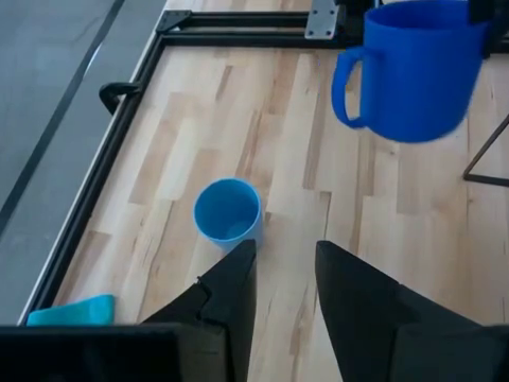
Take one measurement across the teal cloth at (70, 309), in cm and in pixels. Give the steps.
Physical span ≈ 9.2 cm
Opposite edges: (39, 309), (113, 309)
Span in pixels = 113 - 39 = 74 px
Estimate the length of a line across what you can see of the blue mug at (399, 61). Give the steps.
Physical span ≈ 8.8 cm
Opposite edges: (353, 47), (474, 84)
Span in pixels = √((474 - 353)² + (84 - 47)²) = 127 px
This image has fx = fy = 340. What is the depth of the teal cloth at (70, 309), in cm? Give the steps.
Distance from the camera = focal length · physical span / span in pixels = 340 · 9.2 / 74 = 42.3 cm
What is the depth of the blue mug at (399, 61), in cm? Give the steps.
Distance from the camera = focal length · physical span / span in pixels = 340 · 8.8 / 127 = 23.6 cm
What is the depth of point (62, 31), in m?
2.327
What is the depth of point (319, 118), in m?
0.559
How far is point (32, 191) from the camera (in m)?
1.716
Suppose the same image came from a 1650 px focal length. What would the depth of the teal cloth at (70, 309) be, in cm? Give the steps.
Distance from the camera = focal length · physical span / span in pixels = 1650 · 9.2 / 74 = 205.1 cm
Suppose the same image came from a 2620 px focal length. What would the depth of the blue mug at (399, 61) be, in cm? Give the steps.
Distance from the camera = focal length · physical span / span in pixels = 2620 · 8.8 / 127 = 181.5 cm
